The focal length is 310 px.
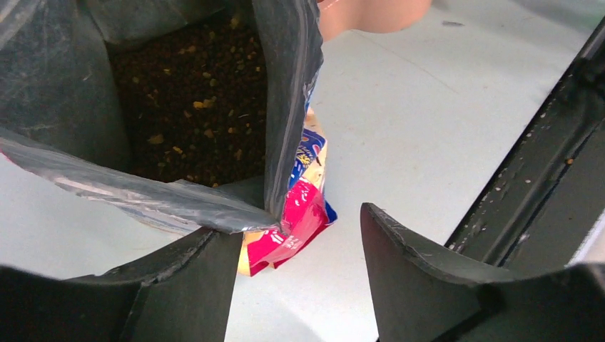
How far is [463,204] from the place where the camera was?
1.287ft

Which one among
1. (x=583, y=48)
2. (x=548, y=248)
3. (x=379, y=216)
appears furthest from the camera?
(x=583, y=48)

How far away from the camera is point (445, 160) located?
404 millimetres

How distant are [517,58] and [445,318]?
0.481 meters

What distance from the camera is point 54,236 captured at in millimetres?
440

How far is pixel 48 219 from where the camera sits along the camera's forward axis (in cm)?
44.6

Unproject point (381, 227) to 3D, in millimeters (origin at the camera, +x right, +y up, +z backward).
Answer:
(27, -20, -109)

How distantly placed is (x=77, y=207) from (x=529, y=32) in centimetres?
69.1

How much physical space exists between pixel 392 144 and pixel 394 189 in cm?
6.0

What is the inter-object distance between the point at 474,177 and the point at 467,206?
39 millimetres

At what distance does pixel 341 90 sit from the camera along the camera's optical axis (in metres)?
0.434

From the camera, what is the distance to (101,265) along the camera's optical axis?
42.6cm

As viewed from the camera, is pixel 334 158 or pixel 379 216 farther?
pixel 334 158

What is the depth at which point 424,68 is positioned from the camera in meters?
0.427

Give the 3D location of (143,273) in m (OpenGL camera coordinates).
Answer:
(-0.036, -0.023, -0.068)

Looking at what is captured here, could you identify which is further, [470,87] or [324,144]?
[470,87]

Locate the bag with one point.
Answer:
(303, 214)

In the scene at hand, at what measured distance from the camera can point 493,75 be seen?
0.416 m
